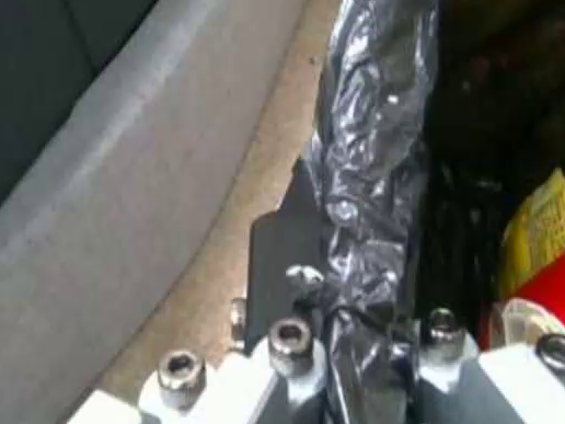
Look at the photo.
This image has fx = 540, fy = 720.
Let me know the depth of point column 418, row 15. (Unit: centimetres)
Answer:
It's roughly 12.3 centimetres from the lens.
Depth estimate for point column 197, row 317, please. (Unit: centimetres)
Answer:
52.1 centimetres, roughly.
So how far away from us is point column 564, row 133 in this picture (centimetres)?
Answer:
Looks like 26.2 centimetres.
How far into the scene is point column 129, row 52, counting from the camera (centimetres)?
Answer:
43.1 centimetres, roughly.
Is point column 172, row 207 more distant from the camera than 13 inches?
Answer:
Yes
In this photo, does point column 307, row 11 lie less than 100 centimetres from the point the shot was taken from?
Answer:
Yes
